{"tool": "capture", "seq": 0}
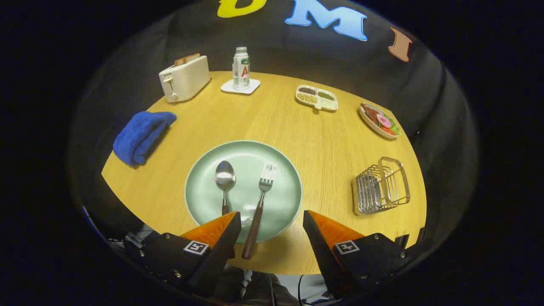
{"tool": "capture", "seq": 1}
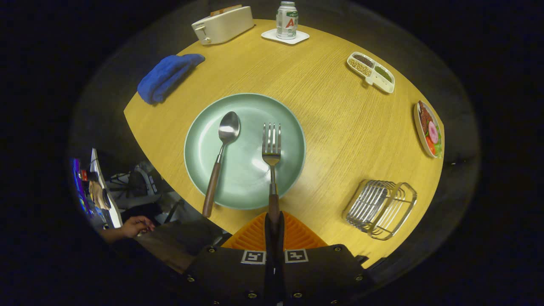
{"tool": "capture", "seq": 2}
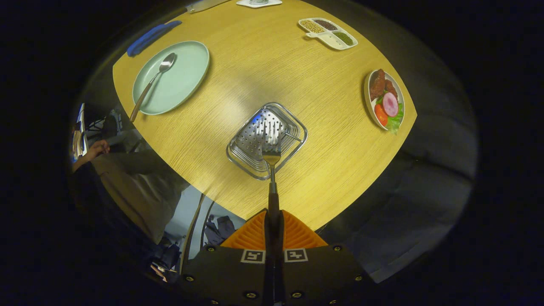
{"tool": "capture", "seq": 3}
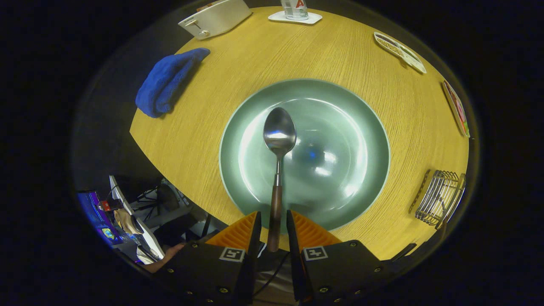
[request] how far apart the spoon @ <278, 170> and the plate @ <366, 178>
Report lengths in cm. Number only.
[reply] 11.3
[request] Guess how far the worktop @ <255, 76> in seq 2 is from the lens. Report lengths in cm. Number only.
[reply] 23.1
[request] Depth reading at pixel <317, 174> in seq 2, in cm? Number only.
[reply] 32.6
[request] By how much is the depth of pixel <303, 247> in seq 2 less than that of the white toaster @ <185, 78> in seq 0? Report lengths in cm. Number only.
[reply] 23.1
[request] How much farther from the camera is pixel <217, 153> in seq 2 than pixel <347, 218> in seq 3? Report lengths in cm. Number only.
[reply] 13.1
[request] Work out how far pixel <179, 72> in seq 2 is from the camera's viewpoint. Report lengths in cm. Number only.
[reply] 18.8
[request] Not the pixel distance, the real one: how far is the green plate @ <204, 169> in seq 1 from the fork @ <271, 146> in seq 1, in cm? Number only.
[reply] 13.4
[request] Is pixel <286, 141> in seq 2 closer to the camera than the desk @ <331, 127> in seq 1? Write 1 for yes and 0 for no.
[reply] 0
